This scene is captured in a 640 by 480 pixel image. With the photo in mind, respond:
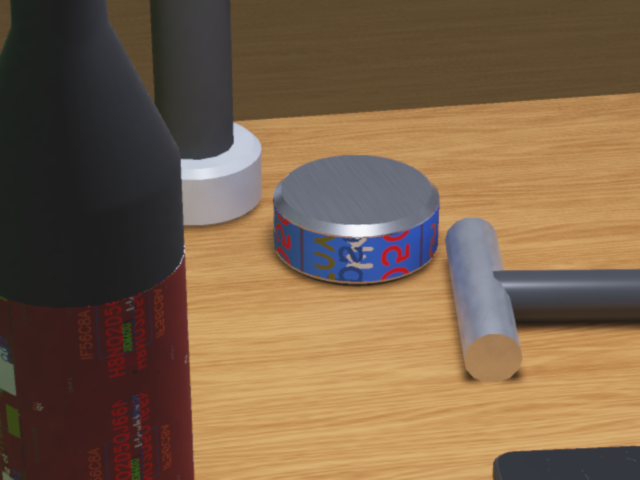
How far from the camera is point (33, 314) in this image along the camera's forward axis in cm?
62.2

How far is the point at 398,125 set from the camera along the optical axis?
1084 mm

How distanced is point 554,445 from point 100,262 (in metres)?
0.273

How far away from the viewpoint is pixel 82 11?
1.949 ft

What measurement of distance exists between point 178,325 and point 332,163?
0.324 m

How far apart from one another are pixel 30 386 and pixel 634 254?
0.411 meters

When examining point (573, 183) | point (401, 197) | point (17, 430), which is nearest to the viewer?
point (17, 430)

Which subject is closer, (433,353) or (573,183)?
(433,353)

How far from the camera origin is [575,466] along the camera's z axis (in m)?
0.778

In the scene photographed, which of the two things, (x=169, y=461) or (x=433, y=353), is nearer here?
(x=169, y=461)

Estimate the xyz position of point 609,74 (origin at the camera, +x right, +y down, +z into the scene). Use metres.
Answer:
(0.481, -0.275, 3.058)

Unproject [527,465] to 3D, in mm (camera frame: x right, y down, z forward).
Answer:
(88, 95, 779)

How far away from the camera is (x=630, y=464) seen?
779 millimetres

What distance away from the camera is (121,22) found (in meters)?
3.252

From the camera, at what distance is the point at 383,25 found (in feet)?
10.628

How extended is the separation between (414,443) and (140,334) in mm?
208

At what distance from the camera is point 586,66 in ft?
10.124

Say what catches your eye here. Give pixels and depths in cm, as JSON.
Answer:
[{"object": "can", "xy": [356, 220], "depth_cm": 91.0}]
